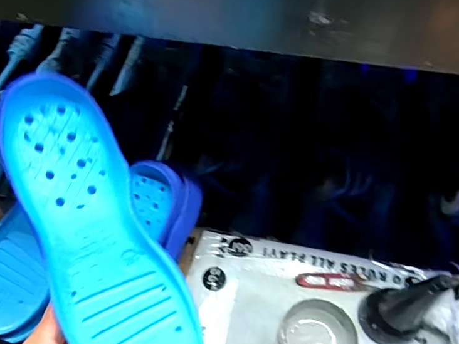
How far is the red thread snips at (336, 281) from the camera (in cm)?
51.0
